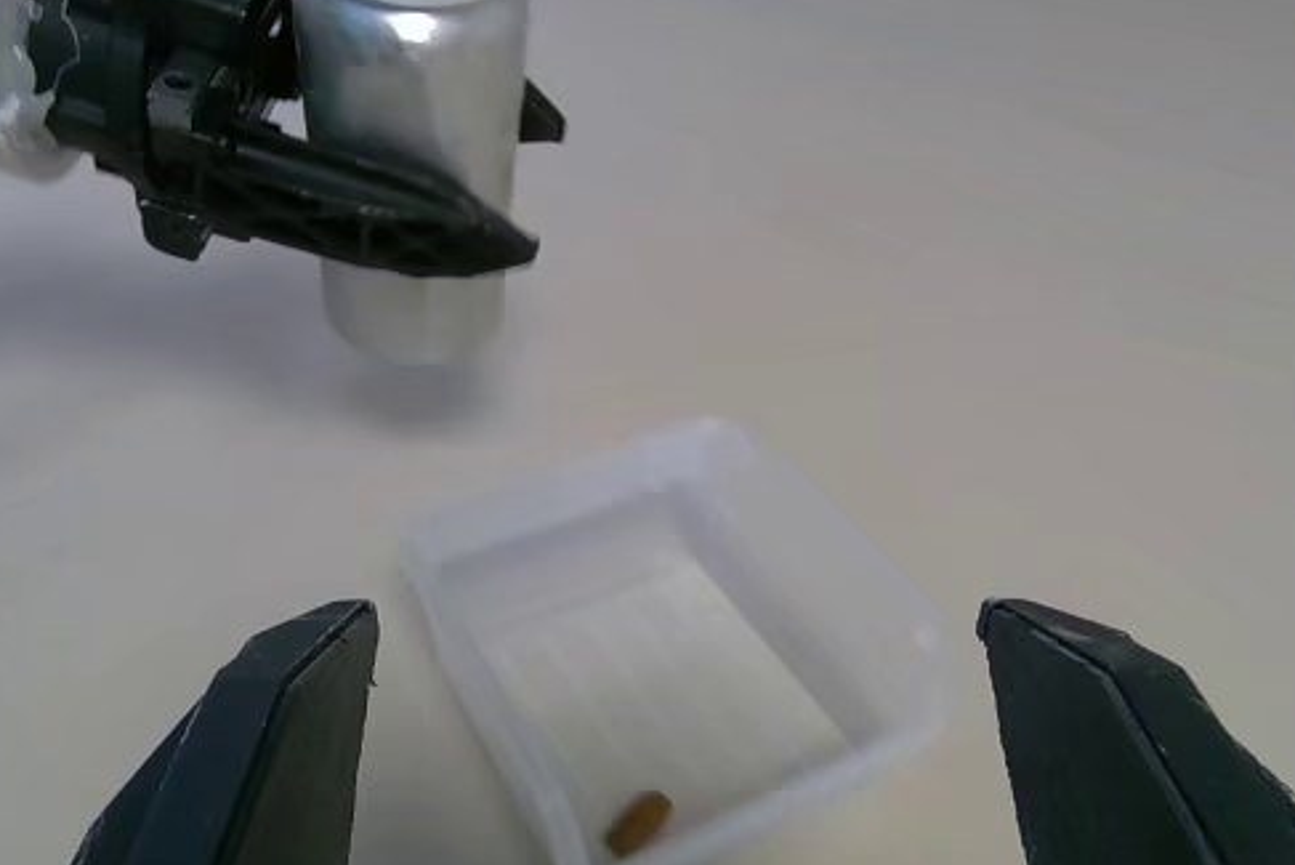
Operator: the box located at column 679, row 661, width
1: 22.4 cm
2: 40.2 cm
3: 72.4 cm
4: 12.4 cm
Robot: 4
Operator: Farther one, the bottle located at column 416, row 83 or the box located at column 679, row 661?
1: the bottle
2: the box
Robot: 2
